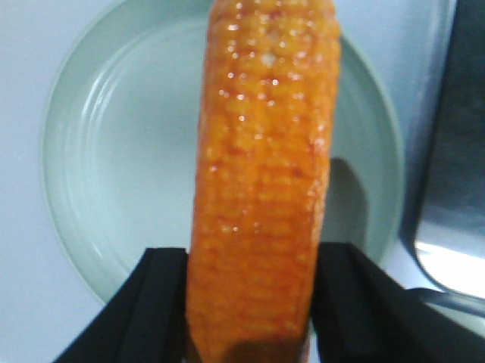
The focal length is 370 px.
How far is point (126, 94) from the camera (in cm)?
22.2
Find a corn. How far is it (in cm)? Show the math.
Position in the image: (273, 49)
Edges: (196, 174), (327, 187)
Apparent span = √((327 − 196)² + (187 − 174)²) = 132 px
Actual span ≈ 3.3 cm
Distance from the camera = focal length × actual span / apparent span = 370 × 3.3 / 132 = 9.2 cm
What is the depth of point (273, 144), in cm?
8.8
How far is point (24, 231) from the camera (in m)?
0.26
